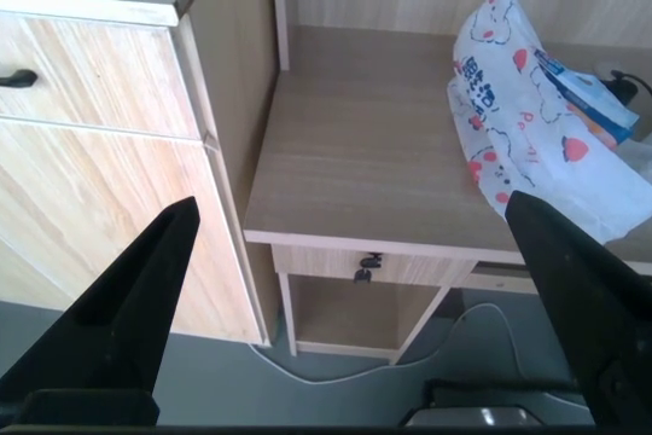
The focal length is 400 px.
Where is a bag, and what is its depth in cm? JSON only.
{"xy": [535, 155], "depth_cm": 47.4}
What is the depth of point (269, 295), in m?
0.931
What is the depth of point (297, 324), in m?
1.009
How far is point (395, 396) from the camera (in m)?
1.056
